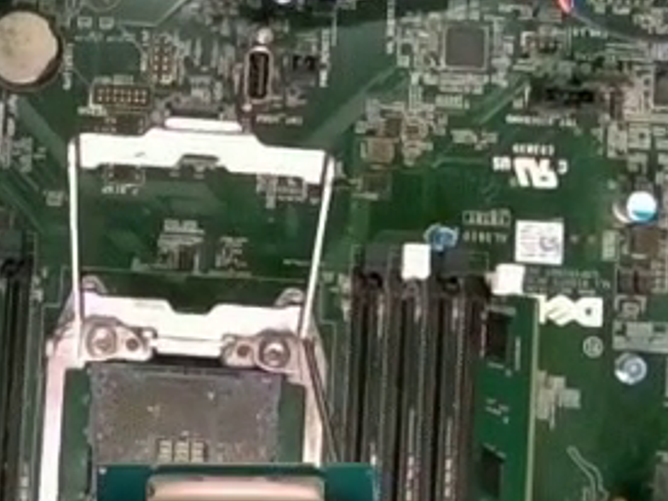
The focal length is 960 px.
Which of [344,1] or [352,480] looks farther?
[344,1]

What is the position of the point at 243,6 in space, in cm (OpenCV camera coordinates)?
(-2.5, -6.8, 26.4)

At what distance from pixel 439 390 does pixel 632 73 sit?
4.06 inches

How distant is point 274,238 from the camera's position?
0.869 feet

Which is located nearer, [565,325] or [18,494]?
[18,494]

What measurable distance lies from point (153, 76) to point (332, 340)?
0.087 m

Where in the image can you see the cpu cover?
(202, 153)

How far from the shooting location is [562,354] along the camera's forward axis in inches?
10.87

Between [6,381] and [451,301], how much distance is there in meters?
0.121

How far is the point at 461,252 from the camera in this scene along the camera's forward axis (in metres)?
0.255

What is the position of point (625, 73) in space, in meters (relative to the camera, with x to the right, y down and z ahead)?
(0.080, -0.049, 0.278)

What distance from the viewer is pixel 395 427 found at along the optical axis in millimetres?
266

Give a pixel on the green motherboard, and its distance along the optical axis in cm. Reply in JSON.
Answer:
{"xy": [499, 124], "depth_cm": 27.4}

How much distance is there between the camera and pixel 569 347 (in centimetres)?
27.6

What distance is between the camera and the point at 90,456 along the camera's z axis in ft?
0.840

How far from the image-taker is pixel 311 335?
0.865ft

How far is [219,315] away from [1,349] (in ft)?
0.197

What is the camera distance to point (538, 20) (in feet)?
0.904

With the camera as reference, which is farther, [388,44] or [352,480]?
[388,44]
